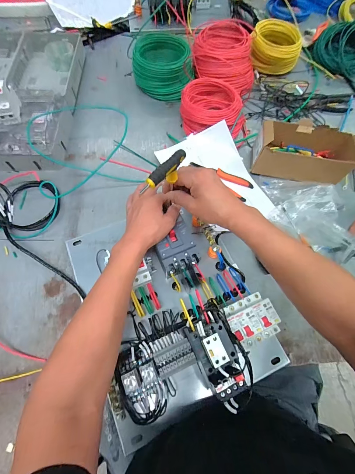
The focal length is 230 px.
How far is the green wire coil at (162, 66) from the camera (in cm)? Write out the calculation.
Edges: (162, 32), (162, 101)
Physical span ≈ 20.7 cm
Apparent span = 101 − 32 = 69 px
Distance = focal length × physical span / apparent span = 230 × 20.7 / 69 = 69.0 cm
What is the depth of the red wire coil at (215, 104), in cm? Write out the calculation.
Edges: (179, 108), (242, 108)
Physical span ≈ 17.9 cm
Apparent span = 242 − 179 = 63 px
Distance = focal length × physical span / apparent span = 230 × 17.9 / 63 = 65.3 cm
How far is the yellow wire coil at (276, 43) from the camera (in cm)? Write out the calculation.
Edges: (276, 19), (276, 75)
Physical span ≈ 18.8 cm
Apparent span = 75 − 19 = 56 px
Distance = focal length × physical span / apparent span = 230 × 18.8 / 56 = 77.2 cm
